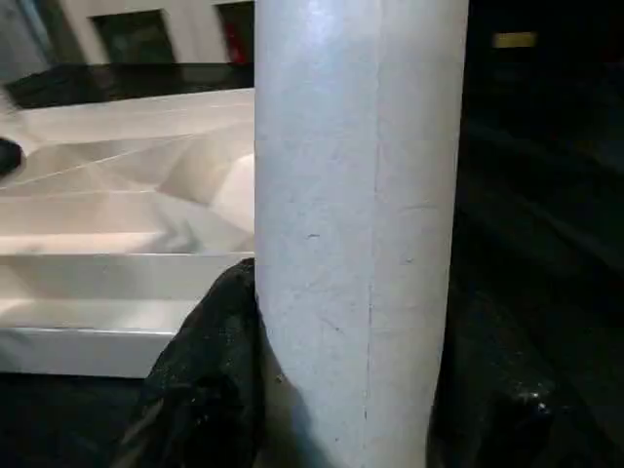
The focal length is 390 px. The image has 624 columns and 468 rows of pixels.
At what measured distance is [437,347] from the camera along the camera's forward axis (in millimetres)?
75

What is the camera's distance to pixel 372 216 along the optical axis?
6.5cm

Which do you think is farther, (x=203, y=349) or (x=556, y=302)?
(x=556, y=302)

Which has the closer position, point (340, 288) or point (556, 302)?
point (340, 288)

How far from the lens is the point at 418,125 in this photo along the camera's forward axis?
6.4 centimetres

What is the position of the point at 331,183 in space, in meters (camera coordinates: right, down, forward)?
(0.003, -0.010, 0.065)

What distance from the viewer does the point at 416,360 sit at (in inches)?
2.84

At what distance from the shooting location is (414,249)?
0.068 metres

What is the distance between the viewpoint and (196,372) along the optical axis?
60mm

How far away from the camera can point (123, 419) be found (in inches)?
5.94

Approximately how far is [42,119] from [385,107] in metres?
0.496

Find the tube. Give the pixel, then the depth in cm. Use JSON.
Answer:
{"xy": [356, 224], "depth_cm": 6.6}

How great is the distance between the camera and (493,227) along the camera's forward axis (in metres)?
0.218

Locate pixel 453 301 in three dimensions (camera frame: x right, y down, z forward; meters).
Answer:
(0.030, 0.013, 0.079)

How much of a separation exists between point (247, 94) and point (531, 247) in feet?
1.015

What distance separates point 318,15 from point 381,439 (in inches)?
3.05

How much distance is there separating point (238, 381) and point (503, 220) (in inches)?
8.04

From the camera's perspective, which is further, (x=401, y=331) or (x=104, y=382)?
(x=104, y=382)
